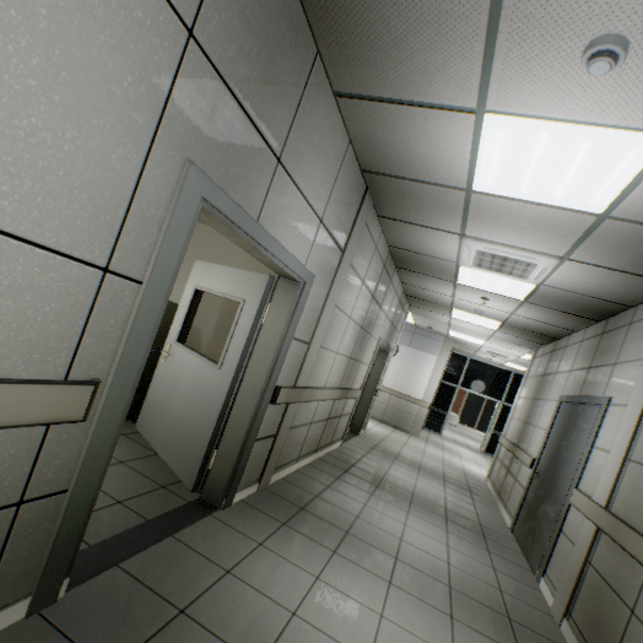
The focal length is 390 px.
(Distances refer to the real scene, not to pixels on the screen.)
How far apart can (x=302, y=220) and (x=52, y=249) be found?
194 centimetres

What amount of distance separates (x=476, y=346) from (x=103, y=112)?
1227cm

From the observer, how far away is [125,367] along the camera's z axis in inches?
69.2

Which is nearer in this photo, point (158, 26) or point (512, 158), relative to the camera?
point (158, 26)

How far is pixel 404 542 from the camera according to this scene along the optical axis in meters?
3.98

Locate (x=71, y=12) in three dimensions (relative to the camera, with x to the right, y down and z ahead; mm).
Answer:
(-750, -918, 1211)

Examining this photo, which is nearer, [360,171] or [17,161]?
[17,161]

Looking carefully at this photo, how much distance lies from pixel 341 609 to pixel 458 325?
8.23 meters

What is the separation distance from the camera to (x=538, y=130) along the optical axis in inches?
99.2

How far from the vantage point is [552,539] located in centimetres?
428

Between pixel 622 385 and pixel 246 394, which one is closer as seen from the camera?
pixel 246 394

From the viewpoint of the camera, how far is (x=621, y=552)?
304 centimetres

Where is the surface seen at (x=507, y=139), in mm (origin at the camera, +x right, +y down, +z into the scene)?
(1194, -1164, 2687)

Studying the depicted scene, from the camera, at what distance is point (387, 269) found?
621cm

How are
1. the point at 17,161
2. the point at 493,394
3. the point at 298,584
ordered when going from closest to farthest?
the point at 17,161
the point at 298,584
the point at 493,394

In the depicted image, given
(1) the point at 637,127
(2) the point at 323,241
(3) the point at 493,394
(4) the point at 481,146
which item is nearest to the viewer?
(1) the point at 637,127

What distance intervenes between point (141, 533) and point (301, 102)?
2969 millimetres

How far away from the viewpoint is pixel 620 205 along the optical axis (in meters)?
2.95

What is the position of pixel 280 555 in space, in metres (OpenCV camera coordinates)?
(-0.32, 1.81, 2.89)

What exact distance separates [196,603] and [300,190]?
2.69 meters

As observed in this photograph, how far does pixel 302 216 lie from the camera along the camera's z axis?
3.02 m

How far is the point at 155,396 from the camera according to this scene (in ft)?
13.7

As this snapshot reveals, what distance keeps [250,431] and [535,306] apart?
4796 mm
